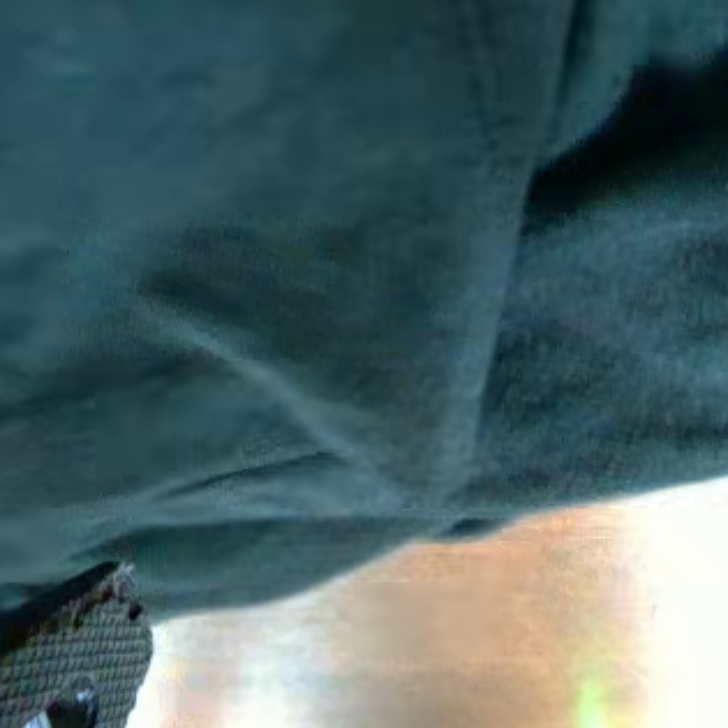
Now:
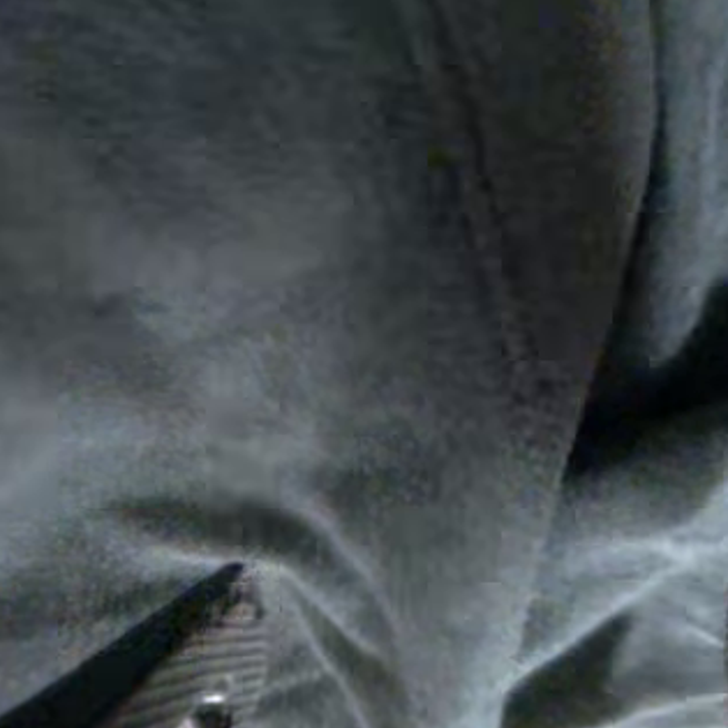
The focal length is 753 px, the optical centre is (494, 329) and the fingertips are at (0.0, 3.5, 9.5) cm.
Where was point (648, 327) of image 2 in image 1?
[585, 95]
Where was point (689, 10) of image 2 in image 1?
out of view
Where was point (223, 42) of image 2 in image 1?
out of view
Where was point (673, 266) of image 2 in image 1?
[603, 41]
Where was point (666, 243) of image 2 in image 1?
[597, 22]
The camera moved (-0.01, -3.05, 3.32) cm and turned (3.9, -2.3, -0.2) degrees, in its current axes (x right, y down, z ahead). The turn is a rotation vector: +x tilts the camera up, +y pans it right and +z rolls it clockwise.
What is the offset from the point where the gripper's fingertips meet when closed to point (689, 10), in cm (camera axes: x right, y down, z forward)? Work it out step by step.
Match in image 1: out of view, so can't triangulate
Depth by eye ≈ 8.2 cm
Right of the camera = (x - centre x) * depth / focal length = (689 - 494) * 8.2 / 753 = 2.1 cm
Down from the camera = (y - centre y) * depth / focal length = (10 - 329) * 8.2 / 753 = -3.5 cm
Offset = (right, down, depth) - fingertips = (2.1, -3.5, 8.2) - (0.0, 3.5, 9.5) = (2.1, -7.0, -1.3) cm
Between the fingers? no
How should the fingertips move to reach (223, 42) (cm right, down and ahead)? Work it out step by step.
Match in image 1: out of view, so can't triangulate
Depth by eye ≈ 8.5 cm
Right of the camera = (x - centre x) * depth / focal length = (223 - 494) * 8.5 / 753 = -3.1 cm
Down from the camera = (y - centre y) * depth / focal length = (42 - 329) * 8.5 / 753 = -3.2 cm
Offset = (right, down, depth) - fingertips = (-3.1, -3.2, 8.5) - (0.0, 3.5, 9.5) = (-3.1, -6.7, -1.0) cm
Between the fingers? no
